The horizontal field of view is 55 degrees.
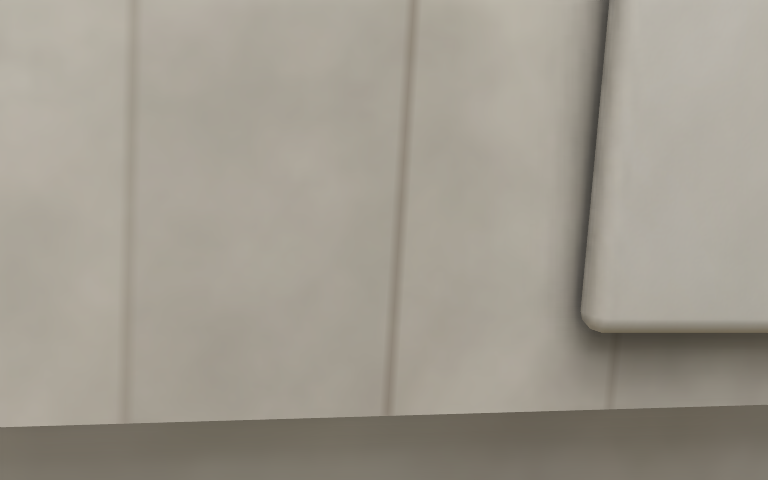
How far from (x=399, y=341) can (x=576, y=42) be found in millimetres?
224

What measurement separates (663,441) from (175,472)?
16.35 inches

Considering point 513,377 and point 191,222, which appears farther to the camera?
point 513,377

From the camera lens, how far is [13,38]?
395 mm

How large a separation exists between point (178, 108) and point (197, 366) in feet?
0.502

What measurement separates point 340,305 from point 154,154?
0.143 metres

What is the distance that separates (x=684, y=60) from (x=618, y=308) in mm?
161

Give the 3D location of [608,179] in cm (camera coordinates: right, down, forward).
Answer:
(14.2, -3.8, 46.2)

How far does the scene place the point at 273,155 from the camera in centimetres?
43.6

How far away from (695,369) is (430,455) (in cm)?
21.4

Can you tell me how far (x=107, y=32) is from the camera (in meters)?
0.406

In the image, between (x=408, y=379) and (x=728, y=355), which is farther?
(x=728, y=355)

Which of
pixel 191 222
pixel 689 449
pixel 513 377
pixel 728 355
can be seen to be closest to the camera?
pixel 191 222

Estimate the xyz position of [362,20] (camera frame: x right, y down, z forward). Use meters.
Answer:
(-0.013, -0.131, 0.439)

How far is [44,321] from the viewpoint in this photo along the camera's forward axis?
0.417 m

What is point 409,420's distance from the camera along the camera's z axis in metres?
0.587

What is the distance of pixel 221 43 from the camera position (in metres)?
0.421

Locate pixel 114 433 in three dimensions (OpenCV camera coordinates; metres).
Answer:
(-0.196, 0.140, 0.532)

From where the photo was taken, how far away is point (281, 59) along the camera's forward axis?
430mm

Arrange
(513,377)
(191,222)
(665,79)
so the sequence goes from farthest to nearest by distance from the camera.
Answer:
(513,377)
(665,79)
(191,222)

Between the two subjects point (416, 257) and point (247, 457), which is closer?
point (416, 257)

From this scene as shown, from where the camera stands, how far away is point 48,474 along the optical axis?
0.525 m

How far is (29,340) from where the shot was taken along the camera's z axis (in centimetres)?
41.6
